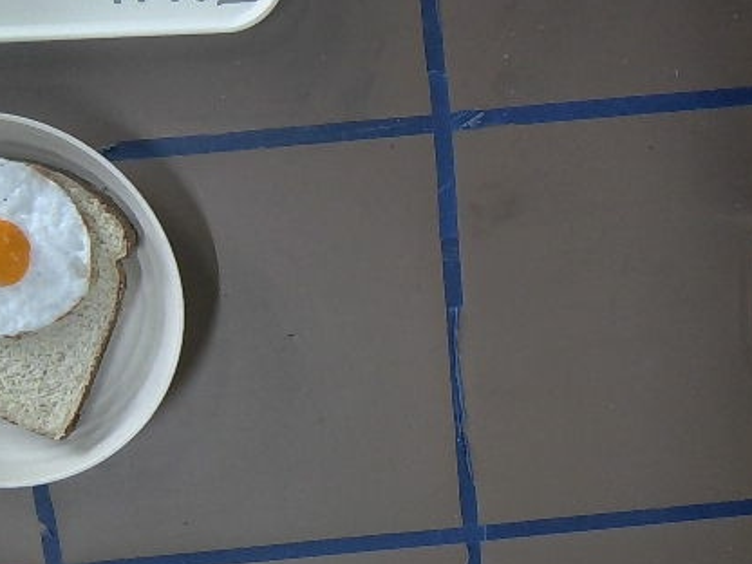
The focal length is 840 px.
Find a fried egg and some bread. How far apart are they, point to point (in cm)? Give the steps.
Fried egg: pixel (0, 244), depth ≈ 42.6 cm
Bread: pixel (33, 378), depth ≈ 45.1 cm
Gap across the image ≈ 7.0 cm
Depth gap = 45.1 - 42.6 = 2.5 cm
Straight-line distance = √(gap across the image² + depth gap²) = √(7.0² + 2.5²) = 7.4 cm
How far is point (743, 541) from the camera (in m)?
0.500
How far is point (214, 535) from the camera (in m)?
0.489
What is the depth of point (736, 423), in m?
0.487
